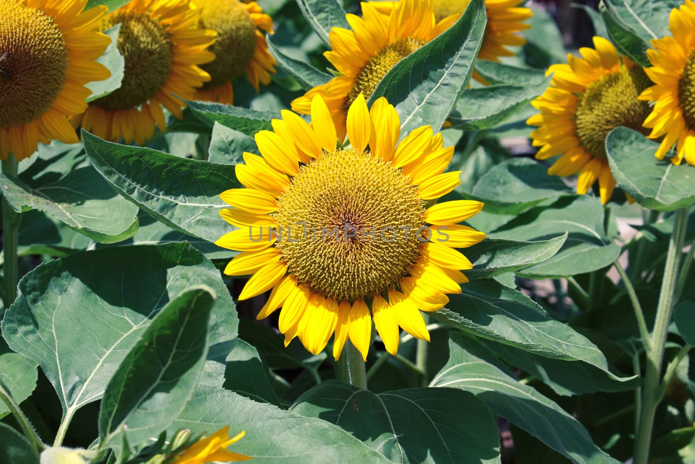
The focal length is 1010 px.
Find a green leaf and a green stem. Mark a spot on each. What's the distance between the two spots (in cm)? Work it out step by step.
Green leaf: pixel (516, 323), depth ≈ 69.5 cm
Green stem: pixel (635, 306), depth ≈ 88.8 cm
Difference across the image ≈ 13.8 cm
Depth difference = 88.8 − 69.5 = 19.3 cm
Distance = √(difference across the image² + depth difference²) = √(13.8² + 19.3²) = 23.7 cm
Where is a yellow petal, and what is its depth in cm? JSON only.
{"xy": [452, 211], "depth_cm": 69.8}
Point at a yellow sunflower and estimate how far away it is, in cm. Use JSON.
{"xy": [349, 227], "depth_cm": 70.8}
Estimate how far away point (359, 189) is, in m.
0.712
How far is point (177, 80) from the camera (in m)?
0.975
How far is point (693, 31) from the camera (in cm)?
82.5
